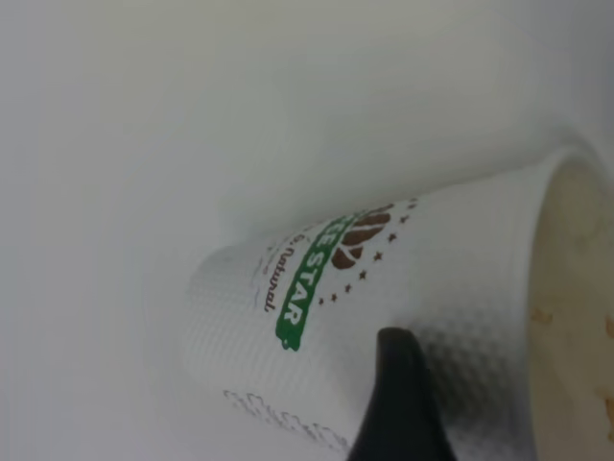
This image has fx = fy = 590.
Input: If I'm looking through this camera, how far away is pixel x=64, y=395 (mm)?
Output: Roughly 351 millimetres
Input: In this photo, does pixel x=75, y=254 lie less than 250 millimetres from the point the shot was taken from? True or false?
Output: False
Input: Give me the direct distance from pixel x=131, y=124 to pixel x=81, y=242. Answer in mm.
Output: Roughly 77 millimetres
Input: Which one is less deep in the scene, pixel x=131, y=124 or pixel x=66, y=261?
Output: Pixel x=131, y=124
Input: Estimate, in the real 3D scene, the distance from pixel x=64, y=395 to pixel x=187, y=240. Answer in mm.
Output: Roughly 146 millimetres
Input: Pixel x=81, y=242 closer than 700 millimetres to the lens? True or false?
Output: True
